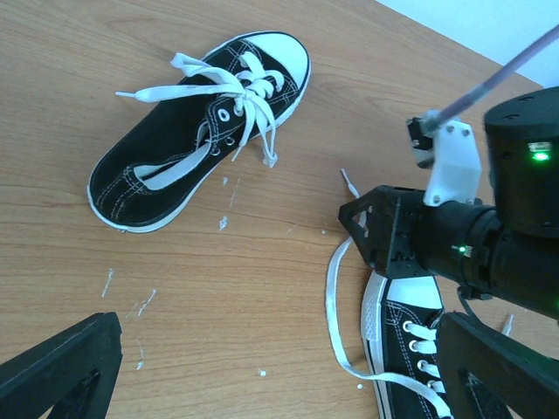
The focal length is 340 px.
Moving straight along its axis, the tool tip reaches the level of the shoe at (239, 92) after 190 mm.
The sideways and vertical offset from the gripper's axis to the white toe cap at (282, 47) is 3 mm to the right and 77 mm up.
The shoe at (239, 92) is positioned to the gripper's left.
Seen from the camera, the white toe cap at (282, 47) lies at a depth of 327 mm.
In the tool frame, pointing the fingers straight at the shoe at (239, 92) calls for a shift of 29 mm to the left and 46 mm up.
